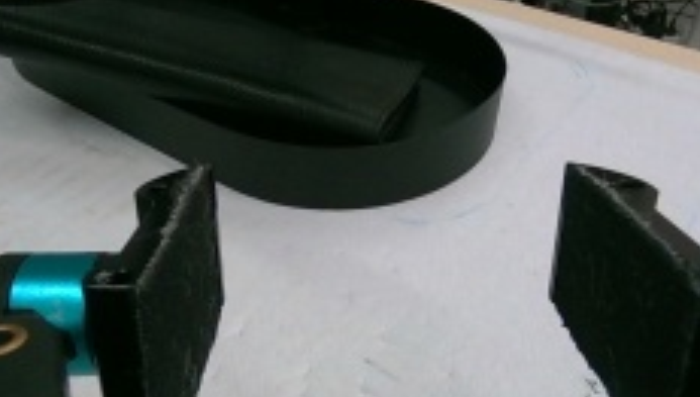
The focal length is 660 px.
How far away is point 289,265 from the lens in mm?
240

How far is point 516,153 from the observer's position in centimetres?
29.9

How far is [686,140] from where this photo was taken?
1.009ft

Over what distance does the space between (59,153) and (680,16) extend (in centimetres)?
192.1

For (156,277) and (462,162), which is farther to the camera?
(462,162)

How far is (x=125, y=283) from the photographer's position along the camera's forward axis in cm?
7.6

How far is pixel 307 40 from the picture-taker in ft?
1.26

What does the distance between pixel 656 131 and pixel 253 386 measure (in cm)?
22.6

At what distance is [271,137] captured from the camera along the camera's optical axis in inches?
10.83

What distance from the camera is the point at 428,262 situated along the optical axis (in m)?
0.24

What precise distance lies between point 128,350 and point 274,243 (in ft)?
0.57

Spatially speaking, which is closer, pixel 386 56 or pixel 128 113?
pixel 128 113

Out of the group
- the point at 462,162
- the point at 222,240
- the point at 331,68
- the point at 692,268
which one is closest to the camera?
the point at 692,268

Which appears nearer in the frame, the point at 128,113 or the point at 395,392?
the point at 395,392

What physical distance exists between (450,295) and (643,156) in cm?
13.0

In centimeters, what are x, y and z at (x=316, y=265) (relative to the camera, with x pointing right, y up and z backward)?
(-1.2, -2.5, -24.0)

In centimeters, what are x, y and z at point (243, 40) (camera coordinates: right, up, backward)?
(-6.1, 9.0, -38.5)

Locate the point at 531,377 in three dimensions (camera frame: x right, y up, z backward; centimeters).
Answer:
(5.6, -5.5, -20.0)

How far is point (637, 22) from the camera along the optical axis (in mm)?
1829

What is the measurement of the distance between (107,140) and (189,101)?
52 millimetres

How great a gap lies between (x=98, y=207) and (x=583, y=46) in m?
0.28

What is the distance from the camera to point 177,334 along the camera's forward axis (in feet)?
0.29

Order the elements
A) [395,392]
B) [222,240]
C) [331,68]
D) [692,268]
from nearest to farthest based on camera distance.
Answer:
1. [692,268]
2. [395,392]
3. [222,240]
4. [331,68]
